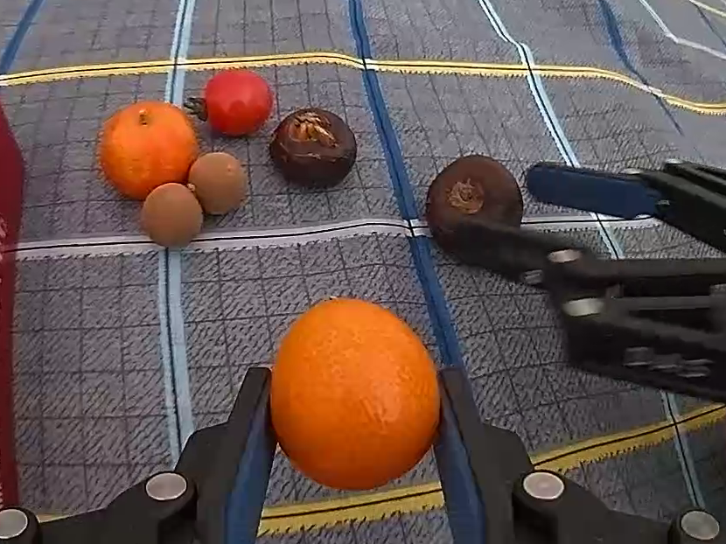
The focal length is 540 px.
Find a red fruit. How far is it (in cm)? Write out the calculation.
Position in the image: (238, 101)
Endpoints: (200, 103), (275, 103)
Size in pixels = 275 − 200 = 75 px
Real size ≈ 3.3 cm
Distance = focal length × real size ÷ size in pixels = 540 × 3.3 ÷ 75 = 23.8 cm
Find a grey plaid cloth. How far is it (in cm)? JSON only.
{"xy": [448, 21], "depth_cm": 32.8}
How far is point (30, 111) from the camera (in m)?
0.231
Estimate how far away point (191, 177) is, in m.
0.202
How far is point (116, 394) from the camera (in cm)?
17.1
